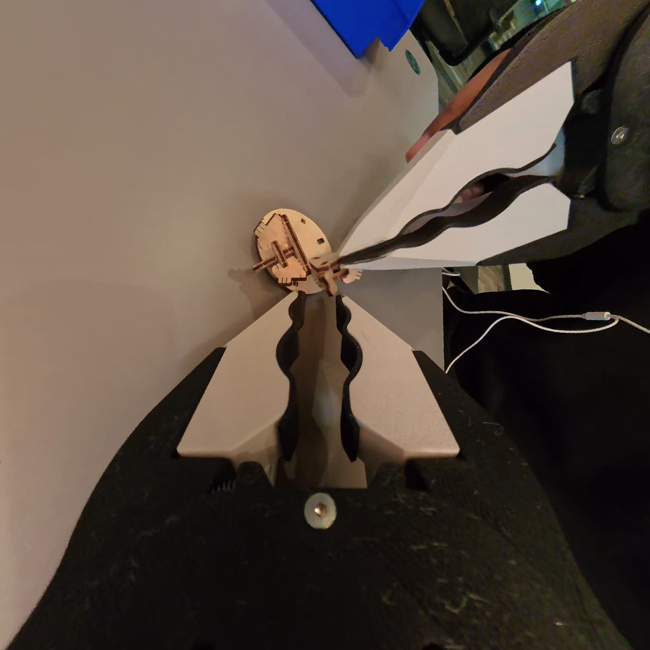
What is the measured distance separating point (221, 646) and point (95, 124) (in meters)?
0.17

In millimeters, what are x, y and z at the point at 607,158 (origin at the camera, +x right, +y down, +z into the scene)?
(111, -65, 107)

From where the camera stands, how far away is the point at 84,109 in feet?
0.37

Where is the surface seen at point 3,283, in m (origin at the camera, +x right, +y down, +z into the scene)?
(-0.103, -0.013, 0.087)

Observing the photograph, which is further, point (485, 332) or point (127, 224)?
point (485, 332)

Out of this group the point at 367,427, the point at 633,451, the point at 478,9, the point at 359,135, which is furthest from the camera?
the point at 478,9

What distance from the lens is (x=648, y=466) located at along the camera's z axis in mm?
172

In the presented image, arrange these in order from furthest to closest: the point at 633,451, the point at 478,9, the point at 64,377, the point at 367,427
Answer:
the point at 478,9
the point at 633,451
the point at 64,377
the point at 367,427

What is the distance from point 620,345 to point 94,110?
33.8cm

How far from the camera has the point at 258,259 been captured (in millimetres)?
148

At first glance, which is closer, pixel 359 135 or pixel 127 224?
pixel 127 224

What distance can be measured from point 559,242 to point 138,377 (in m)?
0.19

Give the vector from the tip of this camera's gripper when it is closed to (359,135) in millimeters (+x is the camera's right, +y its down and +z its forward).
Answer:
(31, -155, 92)

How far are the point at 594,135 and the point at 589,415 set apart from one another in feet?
0.61

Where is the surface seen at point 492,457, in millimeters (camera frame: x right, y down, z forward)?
(39, 31, 63)

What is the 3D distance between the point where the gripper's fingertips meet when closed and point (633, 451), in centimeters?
22.4

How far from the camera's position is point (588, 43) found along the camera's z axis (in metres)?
0.09

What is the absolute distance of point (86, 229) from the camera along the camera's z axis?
104 millimetres

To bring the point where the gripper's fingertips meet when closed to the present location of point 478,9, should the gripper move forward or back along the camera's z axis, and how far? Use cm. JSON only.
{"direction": "forward", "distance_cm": 125.6}

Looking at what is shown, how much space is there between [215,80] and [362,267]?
143mm

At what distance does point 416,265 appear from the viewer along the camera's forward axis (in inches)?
5.20

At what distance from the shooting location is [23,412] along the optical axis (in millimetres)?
83

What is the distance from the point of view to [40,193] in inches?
3.86

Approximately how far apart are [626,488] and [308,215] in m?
0.27

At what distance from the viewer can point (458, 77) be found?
3277 mm

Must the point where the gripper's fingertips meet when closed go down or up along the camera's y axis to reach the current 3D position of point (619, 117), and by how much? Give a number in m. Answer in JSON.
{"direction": "up", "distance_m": 0.061}

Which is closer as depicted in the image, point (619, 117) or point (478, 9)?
point (619, 117)
